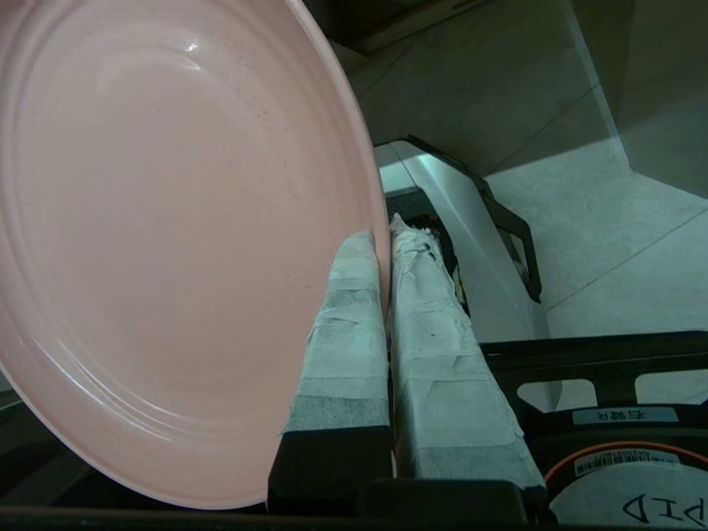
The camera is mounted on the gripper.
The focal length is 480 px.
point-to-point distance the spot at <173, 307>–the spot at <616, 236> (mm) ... 1049
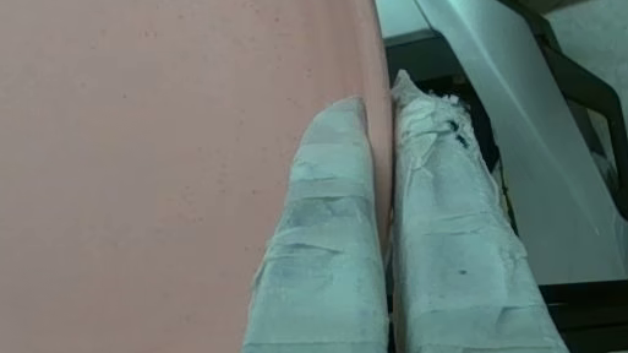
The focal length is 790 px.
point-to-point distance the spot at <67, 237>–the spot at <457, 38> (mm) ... 715
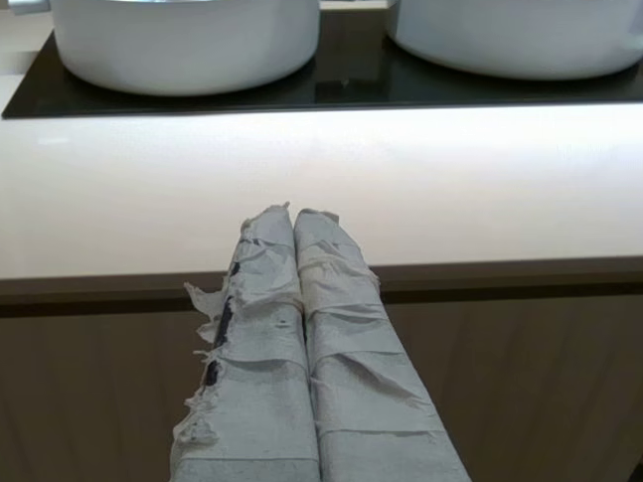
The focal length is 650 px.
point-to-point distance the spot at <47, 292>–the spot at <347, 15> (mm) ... 648
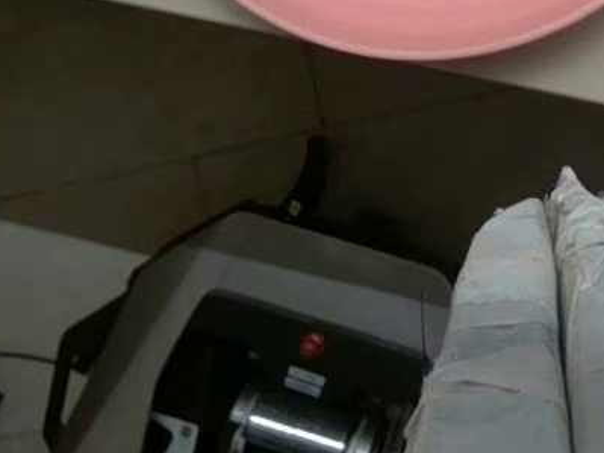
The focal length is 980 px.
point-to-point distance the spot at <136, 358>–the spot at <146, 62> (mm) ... 382
